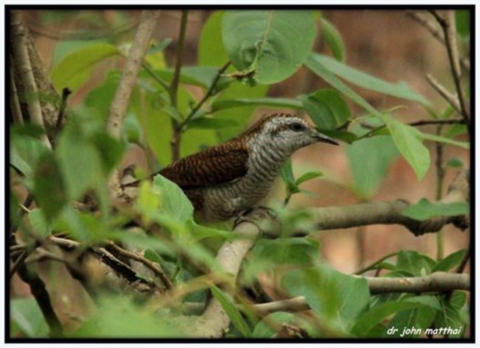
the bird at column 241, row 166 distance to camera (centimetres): 130.9
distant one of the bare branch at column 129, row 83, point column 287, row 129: point column 287, row 129
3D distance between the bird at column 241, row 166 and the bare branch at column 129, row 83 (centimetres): 25.2
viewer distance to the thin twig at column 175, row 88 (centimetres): 113.5
